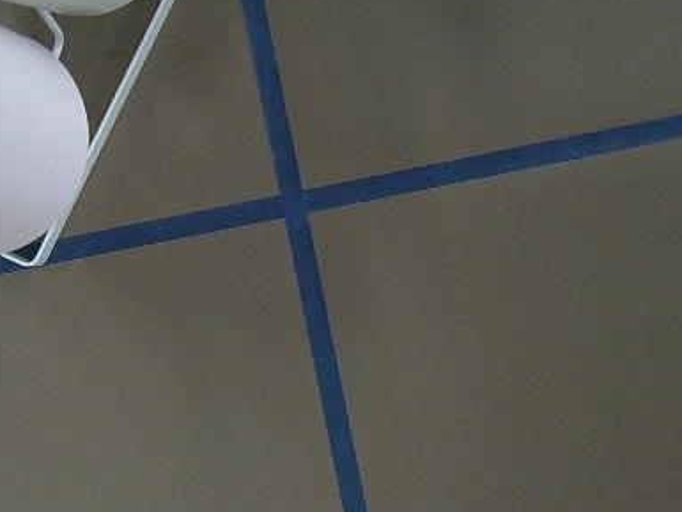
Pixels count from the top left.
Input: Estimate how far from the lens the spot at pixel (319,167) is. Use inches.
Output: 13.8
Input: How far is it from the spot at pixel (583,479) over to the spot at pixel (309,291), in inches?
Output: 5.5
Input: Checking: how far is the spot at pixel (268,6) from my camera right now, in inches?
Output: 13.7
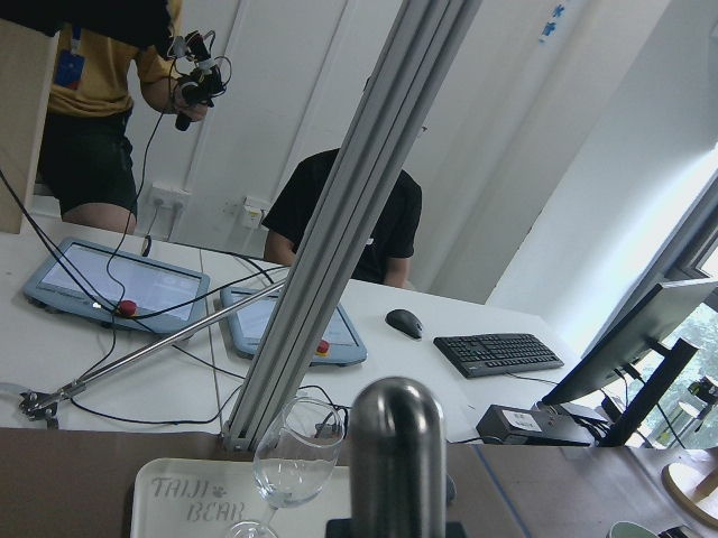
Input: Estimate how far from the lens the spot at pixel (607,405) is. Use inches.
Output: 54.7
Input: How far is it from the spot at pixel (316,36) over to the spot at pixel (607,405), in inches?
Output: 73.4
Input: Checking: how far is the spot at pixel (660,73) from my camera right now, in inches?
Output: 82.8
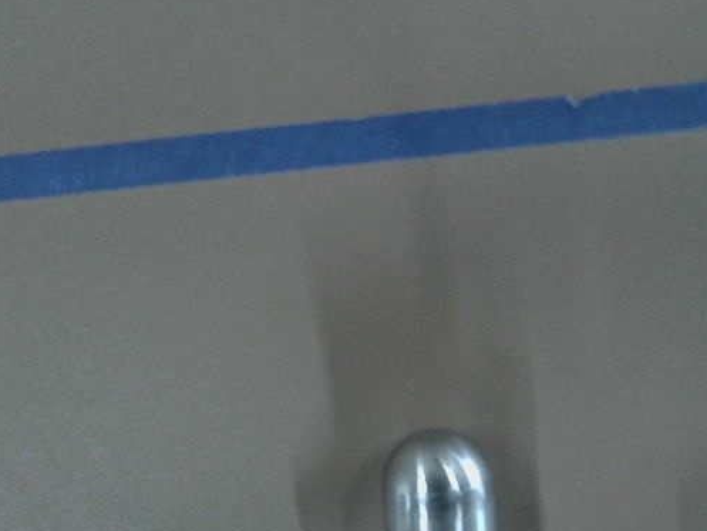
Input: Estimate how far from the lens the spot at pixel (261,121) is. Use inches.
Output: 5.6
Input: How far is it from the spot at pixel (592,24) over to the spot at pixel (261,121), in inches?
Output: 2.8
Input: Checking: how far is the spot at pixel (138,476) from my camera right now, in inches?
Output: 6.3
